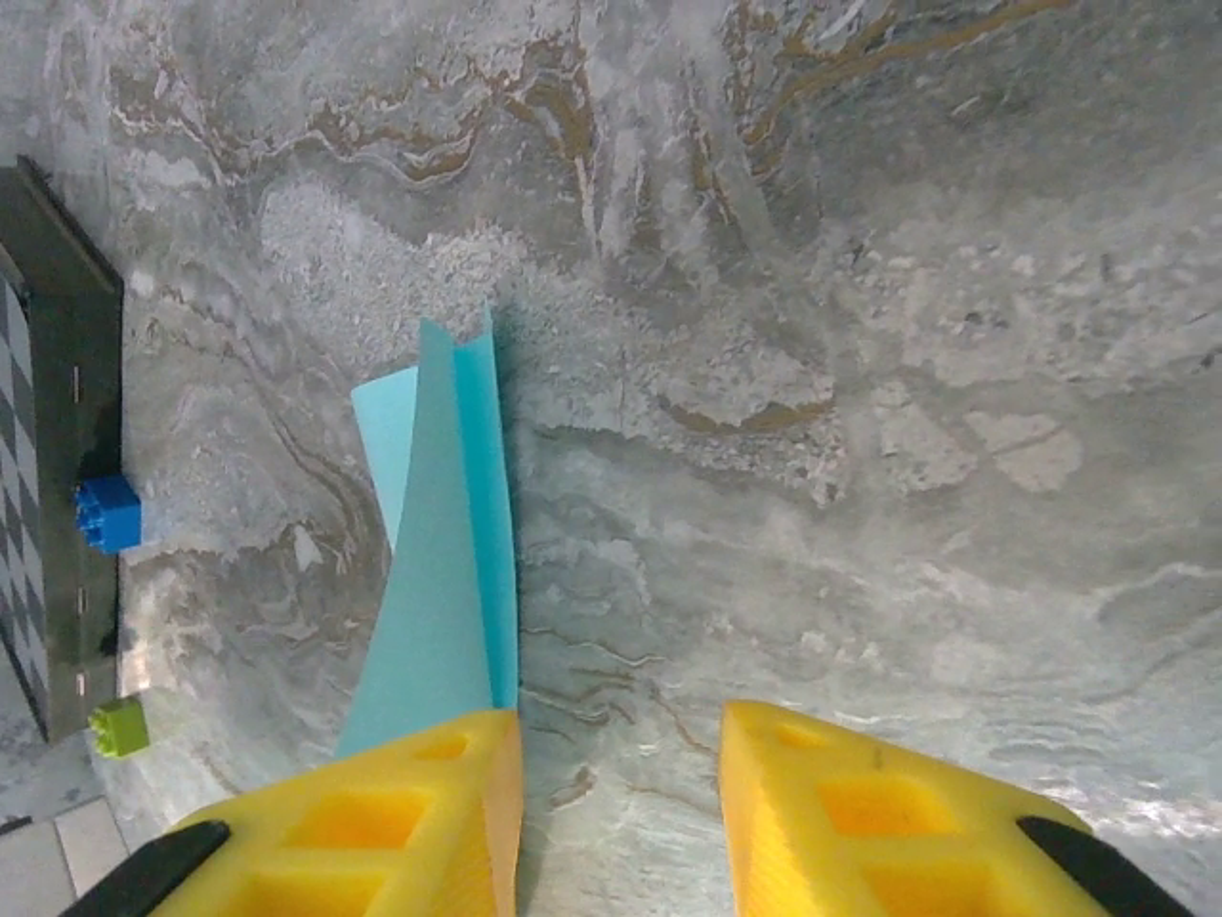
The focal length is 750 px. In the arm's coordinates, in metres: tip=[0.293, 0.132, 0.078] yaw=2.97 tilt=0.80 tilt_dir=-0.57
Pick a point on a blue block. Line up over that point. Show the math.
Blue block: pixel (107, 505)
Where the gripper would land: (853, 604)
Error right in the image ≈ -0.426 m
Error up in the image ≈ -0.034 m, ignoring height (the point only appears above the landing spot because of the viewpoint)
Image right, in the arm's axes = (cos(yaw), sin(yaw)) = (cos(2.97), sin(2.97)) = (-0.985, 0.171)
Image up, in the arm's axes = (-sin(yaw), cos(yaw)) = (-0.171, -0.985)
Move = error right × image right + error up × image up = -0.426 × (-0.985, 0.171) + (-0.034) × (-0.171, -0.985) = (0.425, -0.039) m
New position = tip + move = (0.293, 0.132) + (0.425, -0.039) = (0.718, 0.093) m
Distance to move = √(0.425² + (-0.039)²) = 0.427 m
Lined up already (within 0.02 m)? 0.427 ≥ 0.02, so no
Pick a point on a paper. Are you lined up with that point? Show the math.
Paper: pixel (443, 648)
Where the gripper would land: (853, 604)
Error right in the image ≈ -0.094 m
Error up in the image ≈ -0.025 m
Image right, in the arm's axes = (cos(yaw), sin(yaw)) = (cos(2.97), sin(2.97)) = (-0.985, 0.171)
Image up, in the arm's axes = (-sin(yaw), cos(yaw)) = (-0.171, -0.985)
Move = error right × image right + error up × image up = -0.094 × (-0.985, 0.171) + (-0.025) × (-0.171, -0.985) = (0.097, 0.009) m
New position = tip + move = (0.293, 0.132) + (0.097, 0.009) = (0.390, 0.141) m
Distance to move = √(0.097² + 0.009²) = 0.097 m
Lined up (within 0.02 m)? 0.097 ≥ 0.02, so no
